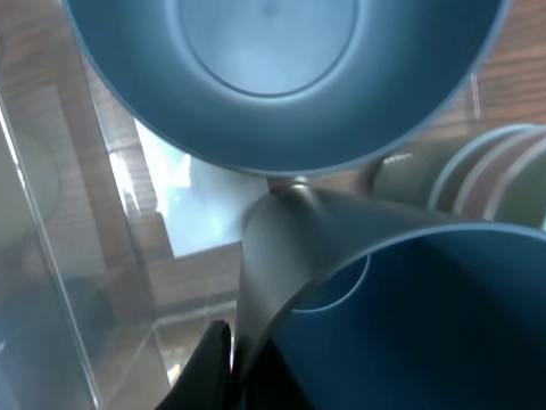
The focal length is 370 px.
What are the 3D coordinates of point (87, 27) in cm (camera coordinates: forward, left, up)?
(13.2, 7.0, 6.6)

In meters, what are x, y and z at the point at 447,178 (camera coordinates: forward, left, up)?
(0.163, -0.073, 0.011)

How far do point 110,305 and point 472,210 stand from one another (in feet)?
0.72

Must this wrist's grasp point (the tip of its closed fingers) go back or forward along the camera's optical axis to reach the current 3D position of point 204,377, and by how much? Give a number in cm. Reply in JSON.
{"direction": "back", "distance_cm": 3.1}

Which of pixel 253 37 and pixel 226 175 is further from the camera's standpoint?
pixel 226 175

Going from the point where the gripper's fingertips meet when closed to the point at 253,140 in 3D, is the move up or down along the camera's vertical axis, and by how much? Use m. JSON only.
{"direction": "up", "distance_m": 0.064}

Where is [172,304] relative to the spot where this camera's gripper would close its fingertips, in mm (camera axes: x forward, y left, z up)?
(154, 60, -34)

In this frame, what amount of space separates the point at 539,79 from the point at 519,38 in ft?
0.10

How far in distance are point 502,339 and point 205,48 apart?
0.18 m

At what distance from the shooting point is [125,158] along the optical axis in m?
0.23

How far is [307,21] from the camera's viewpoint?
199 mm

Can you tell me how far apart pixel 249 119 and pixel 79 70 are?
0.12 meters

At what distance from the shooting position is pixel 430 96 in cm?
15.8

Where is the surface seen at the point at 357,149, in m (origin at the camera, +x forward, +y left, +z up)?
(0.155, -0.034, 0.023)

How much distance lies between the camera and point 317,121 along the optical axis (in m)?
0.19

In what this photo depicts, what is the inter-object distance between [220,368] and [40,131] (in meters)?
0.22

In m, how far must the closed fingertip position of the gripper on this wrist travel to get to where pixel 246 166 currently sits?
0.07

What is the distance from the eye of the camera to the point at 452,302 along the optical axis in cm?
13.9

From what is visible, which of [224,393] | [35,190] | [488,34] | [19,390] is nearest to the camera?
[224,393]

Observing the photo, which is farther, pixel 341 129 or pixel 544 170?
pixel 341 129

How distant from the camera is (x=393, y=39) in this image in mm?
192

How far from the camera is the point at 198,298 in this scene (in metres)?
0.25

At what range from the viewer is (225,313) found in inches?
10.00

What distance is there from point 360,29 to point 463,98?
95 millimetres

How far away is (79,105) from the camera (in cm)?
22.1

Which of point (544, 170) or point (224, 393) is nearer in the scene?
point (224, 393)

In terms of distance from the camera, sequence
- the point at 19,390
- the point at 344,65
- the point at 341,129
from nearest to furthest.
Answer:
the point at 19,390 → the point at 341,129 → the point at 344,65
